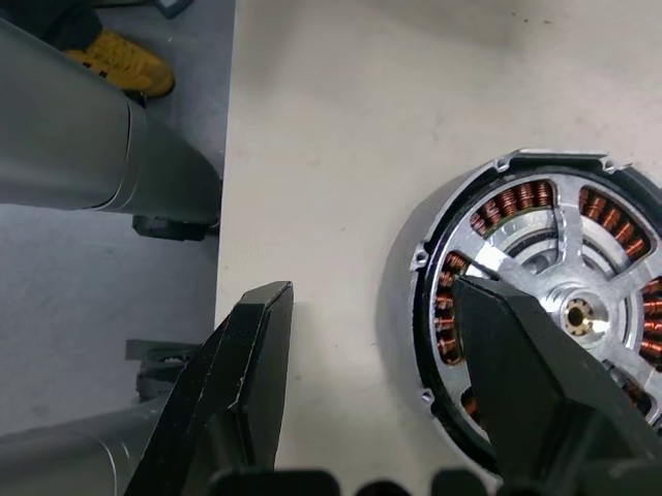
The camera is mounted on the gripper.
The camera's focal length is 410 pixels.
- Is the spot at pixel 166,165 farther from the camera than the spot at pixel 397,137, or is it the other way around?
- the spot at pixel 166,165
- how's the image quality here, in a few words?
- Evenly lit, slightly soft
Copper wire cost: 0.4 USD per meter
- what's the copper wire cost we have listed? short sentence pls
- The copper wire is listed at 0.4 USD per meter.
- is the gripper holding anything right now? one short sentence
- No, the jaws are open and don't appear to be gripping anything.
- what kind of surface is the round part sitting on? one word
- Table
